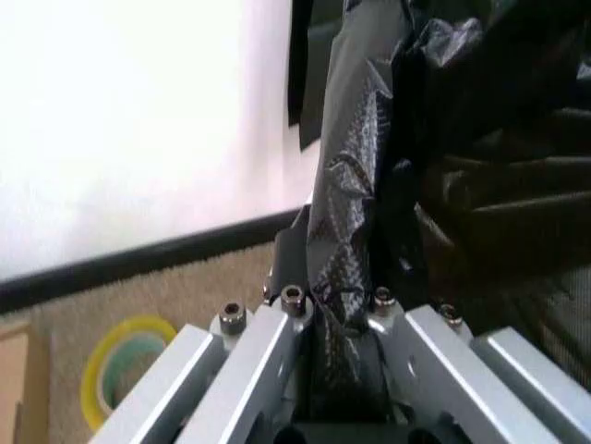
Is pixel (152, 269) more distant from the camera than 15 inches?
Yes

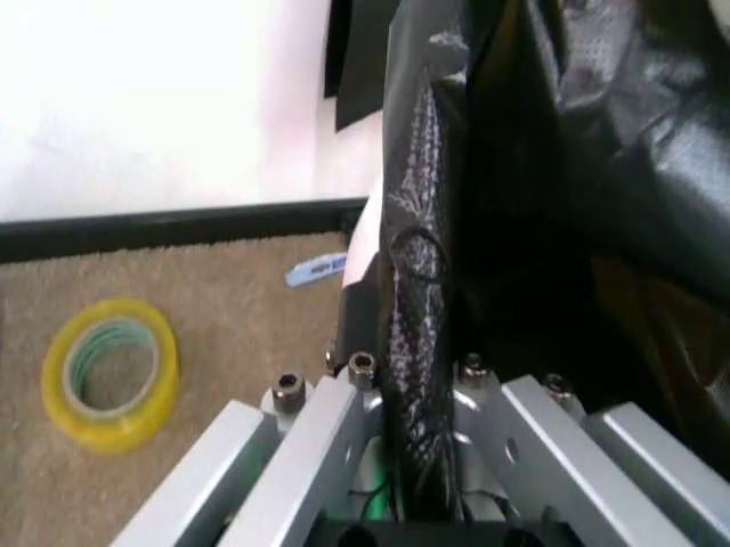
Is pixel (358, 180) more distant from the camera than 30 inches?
No

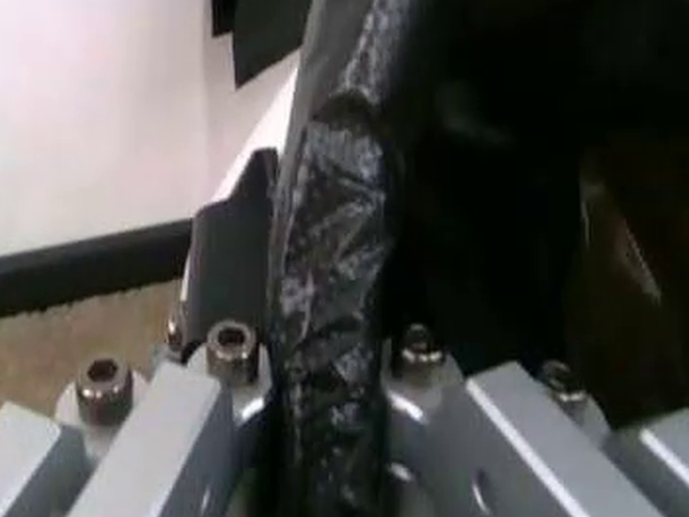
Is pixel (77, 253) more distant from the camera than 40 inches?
No

